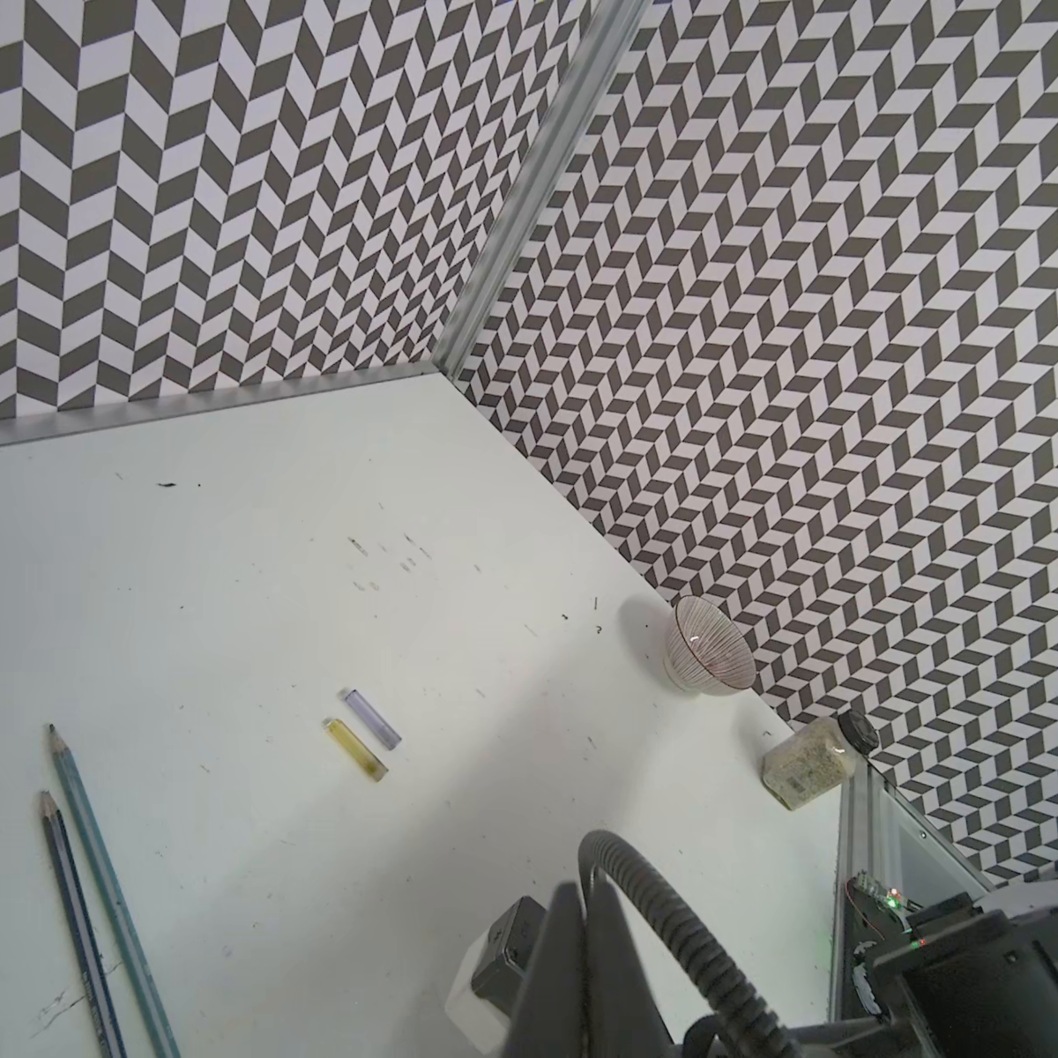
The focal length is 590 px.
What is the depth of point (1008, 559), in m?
0.628
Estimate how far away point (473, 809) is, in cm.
41.8
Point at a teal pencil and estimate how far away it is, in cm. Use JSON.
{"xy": [137, 967], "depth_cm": 26.9}
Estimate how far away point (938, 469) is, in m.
0.626
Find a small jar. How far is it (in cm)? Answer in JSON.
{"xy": [814, 762], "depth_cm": 59.8}
